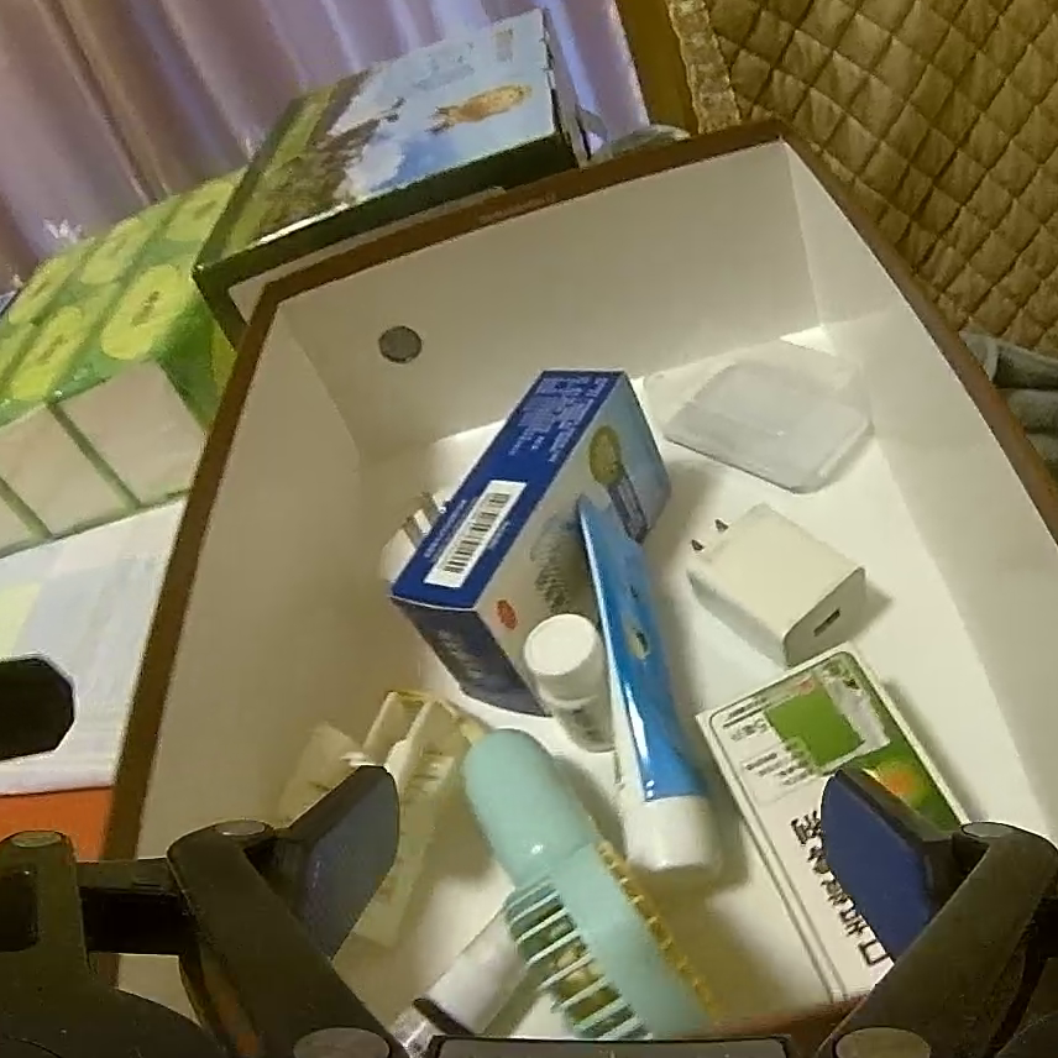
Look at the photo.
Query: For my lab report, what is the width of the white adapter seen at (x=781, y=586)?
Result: 6.1 centimetres
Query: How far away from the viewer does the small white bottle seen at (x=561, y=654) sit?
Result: 29.7 centimetres
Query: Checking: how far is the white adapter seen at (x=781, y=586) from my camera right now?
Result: 31.8 centimetres
